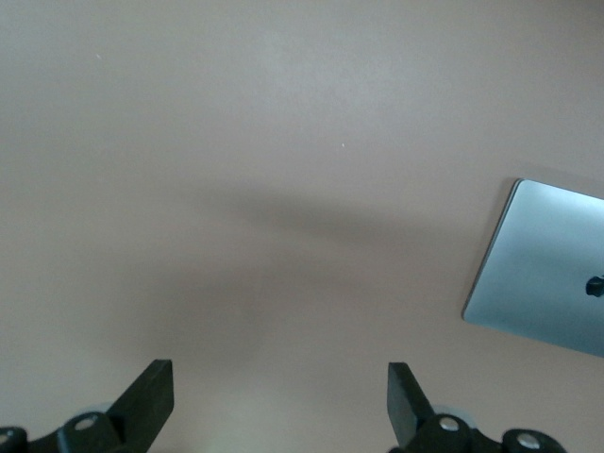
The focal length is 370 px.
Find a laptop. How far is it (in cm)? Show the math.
Position in the image: (538, 290)
Edges: (532, 337), (570, 191)
Size in the image = sqrt((570 - 532)^2 + (337 - 191)^2) = 151 px
True size ≈ 20.9 cm
Depth = focal length * true size / size in the image = 370 * 20.9 / 151 = 51.2 cm
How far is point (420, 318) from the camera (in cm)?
52.2
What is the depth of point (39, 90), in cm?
47.1
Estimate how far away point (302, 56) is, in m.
0.444
